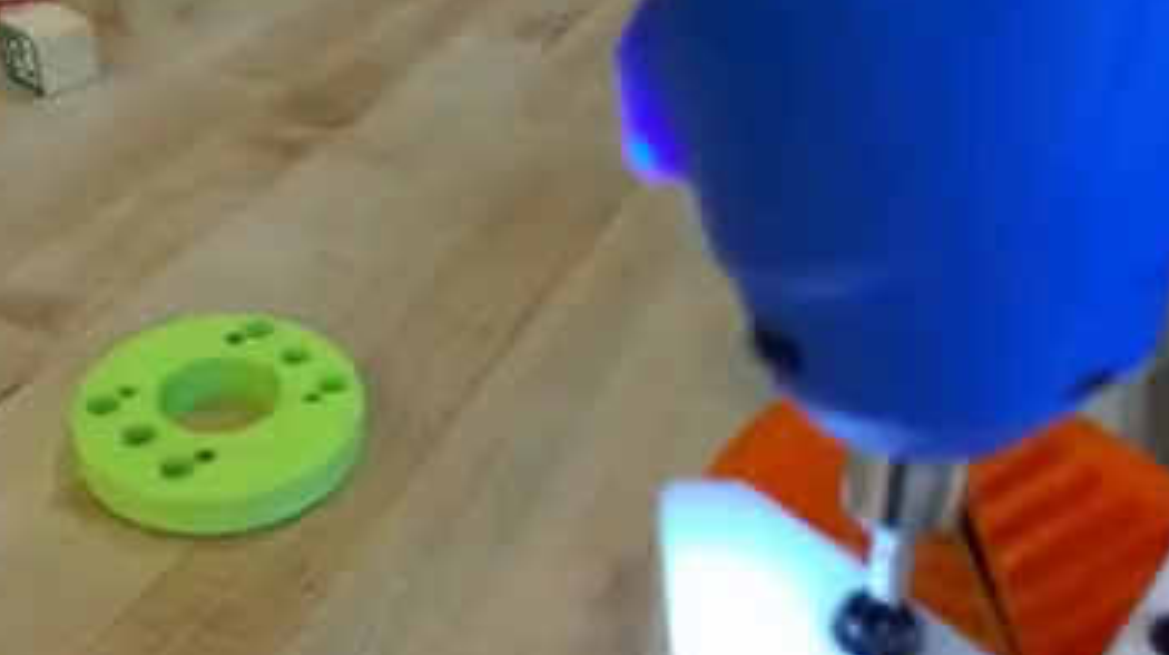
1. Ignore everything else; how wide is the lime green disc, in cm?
8.6 cm
